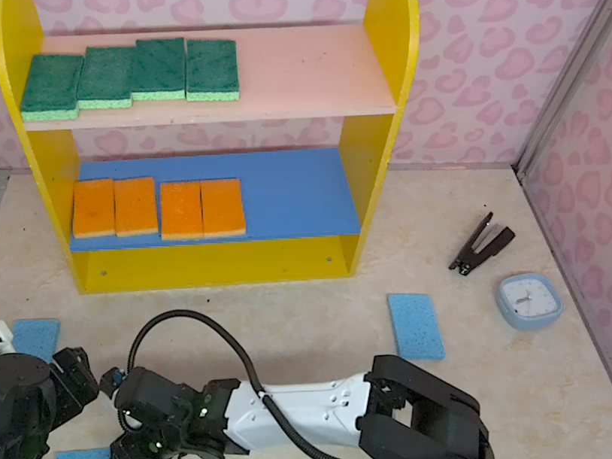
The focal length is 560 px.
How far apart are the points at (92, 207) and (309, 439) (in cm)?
54.6
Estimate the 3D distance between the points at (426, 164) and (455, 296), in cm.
34.9
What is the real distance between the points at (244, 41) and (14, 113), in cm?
34.0
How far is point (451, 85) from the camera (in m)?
1.11
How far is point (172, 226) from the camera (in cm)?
93.1
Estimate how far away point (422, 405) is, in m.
0.55
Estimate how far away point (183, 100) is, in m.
0.75
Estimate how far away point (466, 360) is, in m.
0.95
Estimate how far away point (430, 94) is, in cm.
112.5
